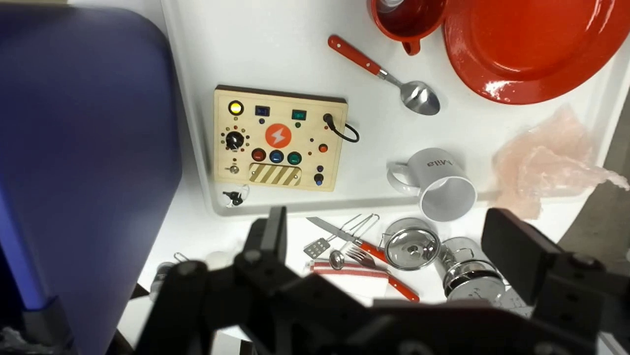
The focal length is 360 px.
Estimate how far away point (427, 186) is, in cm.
51.5
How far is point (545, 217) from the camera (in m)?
0.670
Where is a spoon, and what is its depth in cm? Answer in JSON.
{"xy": [419, 97], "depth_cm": 53.7}
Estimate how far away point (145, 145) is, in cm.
42.2
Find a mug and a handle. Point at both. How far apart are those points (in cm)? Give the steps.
Mug: pixel (438, 168), depth ≈ 53.6 cm
Handle: pixel (344, 48), depth ≈ 50.6 cm
Offset in the image plane ≈ 21.9 cm
Depth offset = 53.6 − 50.6 = 3.0 cm
Straight-line distance = √(offset in the image plane² + depth offset²) = √(21.9² + 3.0²) = 22.1 cm
